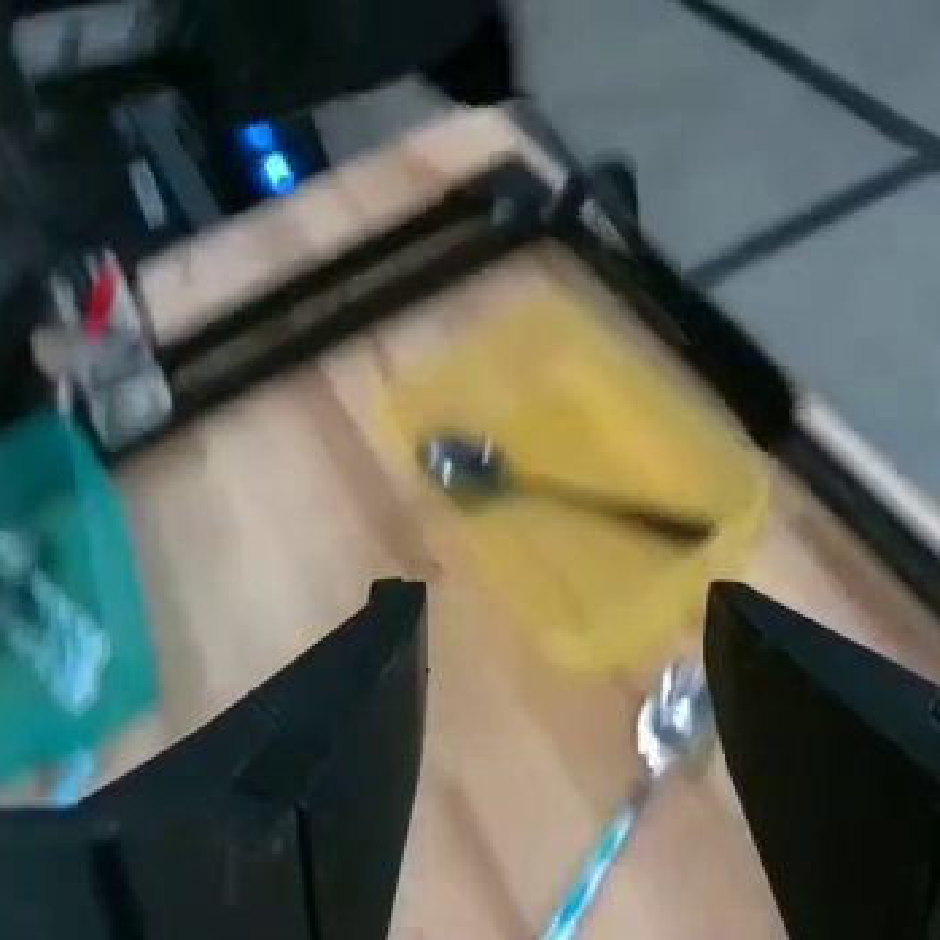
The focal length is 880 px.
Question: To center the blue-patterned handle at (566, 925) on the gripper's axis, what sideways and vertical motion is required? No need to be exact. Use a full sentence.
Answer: In the gripper's frame, pointing the fingers straight at the blue-patterned handle at (566, 925) calls for a shift of 2cm right and 25cm down.

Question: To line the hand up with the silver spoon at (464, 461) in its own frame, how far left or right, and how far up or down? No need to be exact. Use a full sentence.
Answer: To line the gripper up with the silver spoon at (464, 461) in its own frame, it should move 3cm left and 11cm down.

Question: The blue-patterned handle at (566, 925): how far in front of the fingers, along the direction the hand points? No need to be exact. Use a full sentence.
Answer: Only counting the approach direction, the blue-patterned handle at (566, 925) is forward of the fingertip plane by 18cm.

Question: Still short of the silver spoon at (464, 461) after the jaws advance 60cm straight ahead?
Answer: no

